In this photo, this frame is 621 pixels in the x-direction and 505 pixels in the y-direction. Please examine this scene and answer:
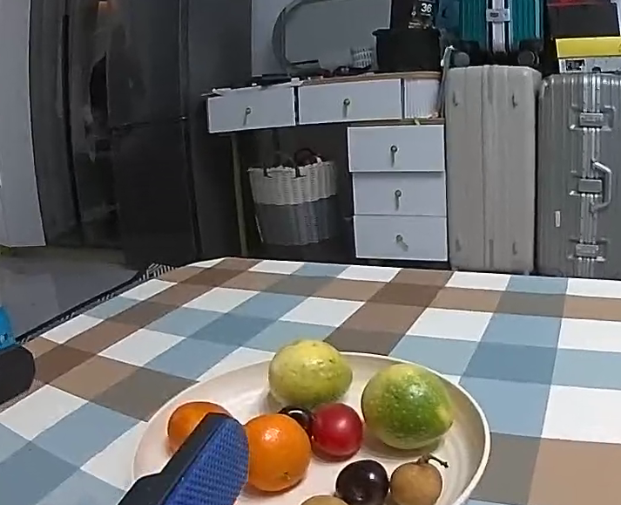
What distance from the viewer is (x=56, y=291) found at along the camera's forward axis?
239.2 centimetres

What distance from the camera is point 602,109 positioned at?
1411mm

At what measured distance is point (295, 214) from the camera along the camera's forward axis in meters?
2.040

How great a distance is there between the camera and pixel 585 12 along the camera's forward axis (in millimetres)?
1497

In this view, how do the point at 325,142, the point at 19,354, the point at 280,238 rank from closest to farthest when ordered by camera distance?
the point at 19,354, the point at 280,238, the point at 325,142

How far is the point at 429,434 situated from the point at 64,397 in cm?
30.3

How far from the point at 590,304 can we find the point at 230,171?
206.5cm

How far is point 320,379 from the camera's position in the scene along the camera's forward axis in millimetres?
321

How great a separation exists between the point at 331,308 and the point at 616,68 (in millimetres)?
1505

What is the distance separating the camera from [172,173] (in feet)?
7.456

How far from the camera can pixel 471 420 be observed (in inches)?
10.97

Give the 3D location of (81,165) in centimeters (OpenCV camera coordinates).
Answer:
(-128.7, -46.6, 272.9)

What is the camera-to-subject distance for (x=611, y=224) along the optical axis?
1485 millimetres

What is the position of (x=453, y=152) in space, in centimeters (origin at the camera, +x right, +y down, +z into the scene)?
(46.4, -33.5, 171.0)

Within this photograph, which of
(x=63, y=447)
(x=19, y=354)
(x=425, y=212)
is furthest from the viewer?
(x=425, y=212)

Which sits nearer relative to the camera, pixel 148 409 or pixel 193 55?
pixel 148 409

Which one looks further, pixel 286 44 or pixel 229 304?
pixel 286 44

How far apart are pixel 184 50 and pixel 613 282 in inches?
79.82

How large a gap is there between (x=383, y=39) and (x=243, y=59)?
904 millimetres

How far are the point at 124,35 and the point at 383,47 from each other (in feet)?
4.119

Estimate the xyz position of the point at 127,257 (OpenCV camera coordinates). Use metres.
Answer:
(-0.923, 0.018, 2.564)

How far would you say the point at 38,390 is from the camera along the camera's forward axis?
16.36 inches

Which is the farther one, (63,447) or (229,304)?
(229,304)
